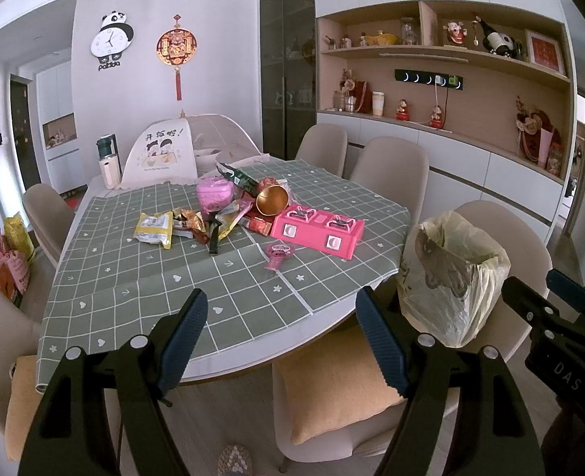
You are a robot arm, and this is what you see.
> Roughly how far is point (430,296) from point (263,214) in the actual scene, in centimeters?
37.7
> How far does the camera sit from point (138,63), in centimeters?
135.1
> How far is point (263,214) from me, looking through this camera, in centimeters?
53.2
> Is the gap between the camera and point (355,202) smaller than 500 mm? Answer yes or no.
no
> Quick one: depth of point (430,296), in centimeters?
38.6
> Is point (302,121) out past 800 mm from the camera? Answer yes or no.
yes
